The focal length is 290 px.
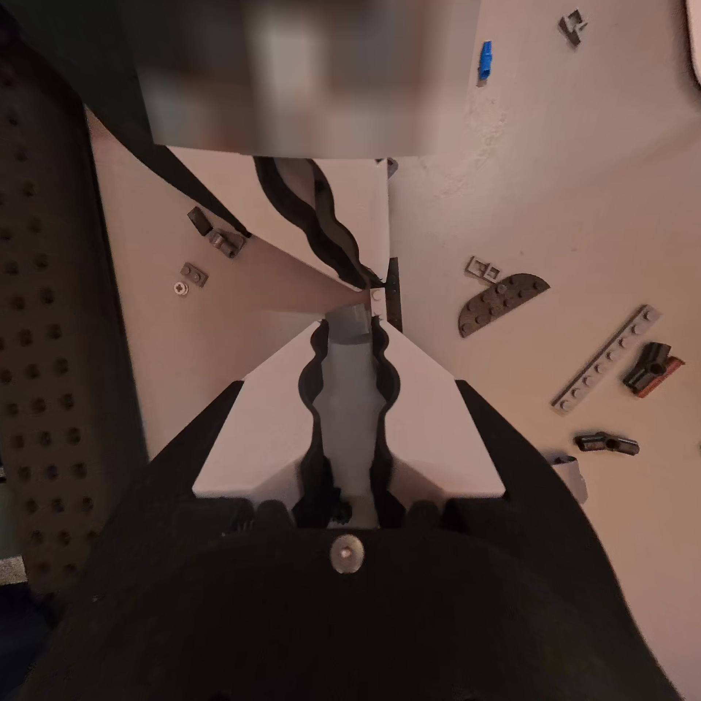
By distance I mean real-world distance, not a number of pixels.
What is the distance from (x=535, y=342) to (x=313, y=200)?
0.469ft

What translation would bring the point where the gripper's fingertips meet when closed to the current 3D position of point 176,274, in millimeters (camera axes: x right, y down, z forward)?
(-111, -34, 34)

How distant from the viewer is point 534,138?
147 mm

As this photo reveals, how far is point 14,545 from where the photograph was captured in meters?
0.336

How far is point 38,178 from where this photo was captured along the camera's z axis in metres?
0.176

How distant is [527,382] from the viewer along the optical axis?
0.155 m

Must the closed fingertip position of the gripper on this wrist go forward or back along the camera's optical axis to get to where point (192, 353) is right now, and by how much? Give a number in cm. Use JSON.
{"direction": "forward", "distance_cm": 3.5}

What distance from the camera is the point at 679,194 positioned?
138 millimetres

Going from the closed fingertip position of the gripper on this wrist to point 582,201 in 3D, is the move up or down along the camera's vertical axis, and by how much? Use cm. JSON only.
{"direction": "up", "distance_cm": 5.9}

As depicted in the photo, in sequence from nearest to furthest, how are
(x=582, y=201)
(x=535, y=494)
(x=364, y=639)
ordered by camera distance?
(x=364, y=639)
(x=535, y=494)
(x=582, y=201)

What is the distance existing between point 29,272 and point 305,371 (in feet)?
0.680

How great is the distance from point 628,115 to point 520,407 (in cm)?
14.9

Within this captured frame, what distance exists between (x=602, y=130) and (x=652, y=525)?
0.197 metres

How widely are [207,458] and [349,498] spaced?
0.128m

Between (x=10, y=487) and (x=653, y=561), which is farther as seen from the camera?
(x=10, y=487)

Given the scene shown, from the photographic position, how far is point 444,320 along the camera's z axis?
0.160 meters

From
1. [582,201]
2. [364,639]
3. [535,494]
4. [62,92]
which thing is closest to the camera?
[364,639]

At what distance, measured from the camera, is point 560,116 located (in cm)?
14.5

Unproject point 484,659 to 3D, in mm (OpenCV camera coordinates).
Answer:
(18, 41, 39)

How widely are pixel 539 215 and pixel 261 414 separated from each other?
163 millimetres

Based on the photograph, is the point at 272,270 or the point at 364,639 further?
the point at 272,270

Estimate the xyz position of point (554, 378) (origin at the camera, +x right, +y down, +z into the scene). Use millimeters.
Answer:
(106, 14, 152)

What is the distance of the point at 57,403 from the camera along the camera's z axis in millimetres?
182

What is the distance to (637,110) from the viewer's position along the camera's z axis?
5.47 inches

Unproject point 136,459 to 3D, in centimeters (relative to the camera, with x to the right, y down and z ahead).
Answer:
(-13.9, 7.0, 19.1)

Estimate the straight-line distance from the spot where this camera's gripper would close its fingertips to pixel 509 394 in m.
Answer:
0.093

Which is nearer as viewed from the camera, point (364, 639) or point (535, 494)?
point (364, 639)
